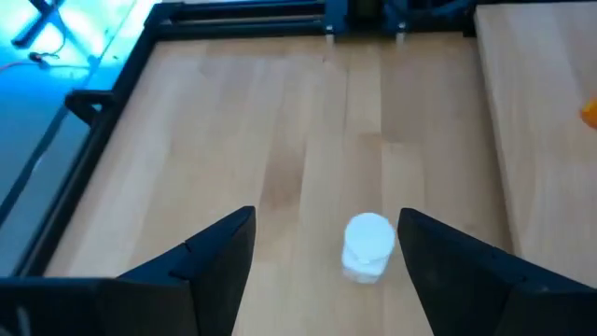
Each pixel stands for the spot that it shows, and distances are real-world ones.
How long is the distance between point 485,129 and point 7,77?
2.789m

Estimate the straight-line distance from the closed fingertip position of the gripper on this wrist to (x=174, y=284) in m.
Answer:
0.063

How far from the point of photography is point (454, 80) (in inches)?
16.17

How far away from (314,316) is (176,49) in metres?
0.474

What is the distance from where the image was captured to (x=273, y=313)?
0.979 ft

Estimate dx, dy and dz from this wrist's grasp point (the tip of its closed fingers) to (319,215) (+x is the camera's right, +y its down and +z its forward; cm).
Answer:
(1.1, 3.1, 23.3)

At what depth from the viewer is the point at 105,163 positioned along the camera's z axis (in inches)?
16.30

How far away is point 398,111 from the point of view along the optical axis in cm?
39.7

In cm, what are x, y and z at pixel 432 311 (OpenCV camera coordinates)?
(3.7, 4.0, 8.4)

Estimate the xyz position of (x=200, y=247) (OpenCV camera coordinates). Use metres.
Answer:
(-0.025, 0.019, 0.073)

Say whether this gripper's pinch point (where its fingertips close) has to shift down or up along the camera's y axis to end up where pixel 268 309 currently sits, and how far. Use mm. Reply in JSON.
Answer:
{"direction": "down", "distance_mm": 119}

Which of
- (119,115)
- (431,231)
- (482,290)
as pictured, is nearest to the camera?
(482,290)

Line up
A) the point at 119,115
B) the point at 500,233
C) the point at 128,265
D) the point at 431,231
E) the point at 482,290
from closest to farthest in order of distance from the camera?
1. the point at 482,290
2. the point at 431,231
3. the point at 500,233
4. the point at 128,265
5. the point at 119,115

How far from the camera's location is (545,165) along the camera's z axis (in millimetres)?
289

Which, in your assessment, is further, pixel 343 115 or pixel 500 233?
pixel 343 115

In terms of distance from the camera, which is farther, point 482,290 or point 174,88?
point 174,88

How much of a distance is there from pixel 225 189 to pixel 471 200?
28.4cm

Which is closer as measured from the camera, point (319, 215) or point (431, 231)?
point (431, 231)

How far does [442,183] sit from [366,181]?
8.6 cm

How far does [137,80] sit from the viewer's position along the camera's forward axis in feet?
1.604

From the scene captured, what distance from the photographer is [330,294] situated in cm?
30.0

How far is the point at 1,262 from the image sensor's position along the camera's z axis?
0.452 m

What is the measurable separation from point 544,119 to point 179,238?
0.419 meters

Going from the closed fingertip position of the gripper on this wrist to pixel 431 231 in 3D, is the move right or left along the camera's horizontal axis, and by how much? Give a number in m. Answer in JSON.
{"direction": "right", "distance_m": 0.026}

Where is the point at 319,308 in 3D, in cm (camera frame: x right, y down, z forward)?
(1.8, 13.5, 29.5)

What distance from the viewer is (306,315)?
0.293 metres
